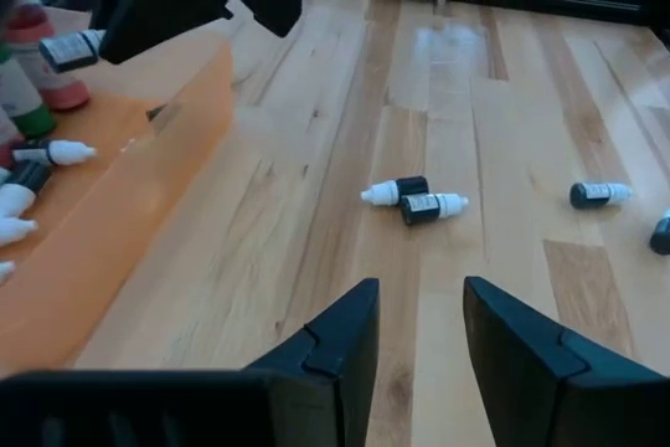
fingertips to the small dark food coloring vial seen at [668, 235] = 25.5 cm.
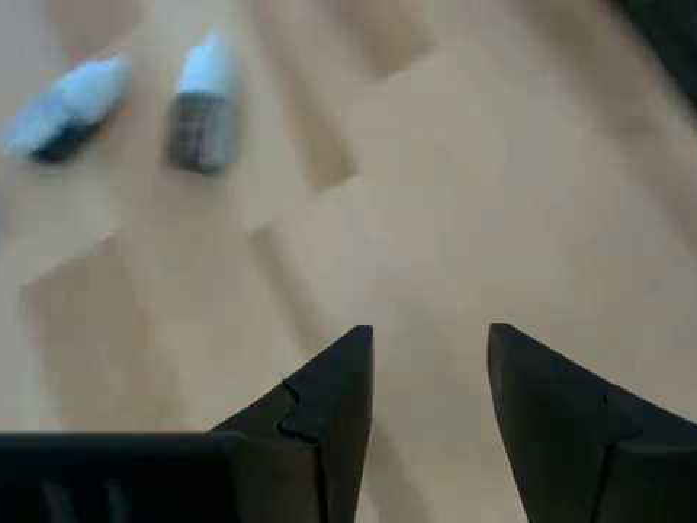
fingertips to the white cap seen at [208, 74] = 11.8 cm.
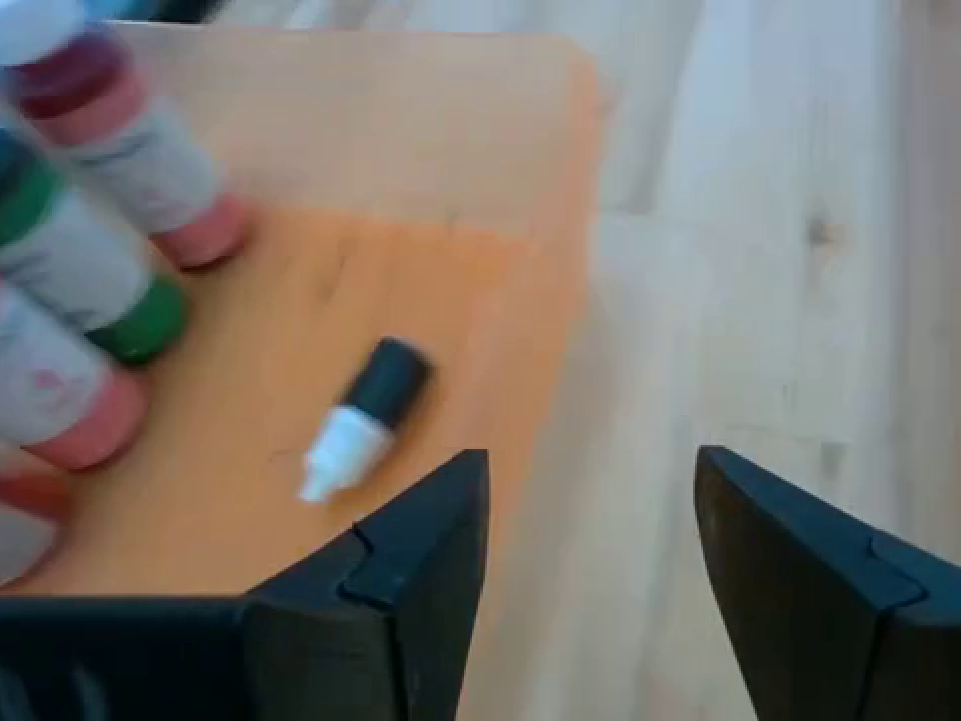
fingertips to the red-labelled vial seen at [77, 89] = 17.6 cm.
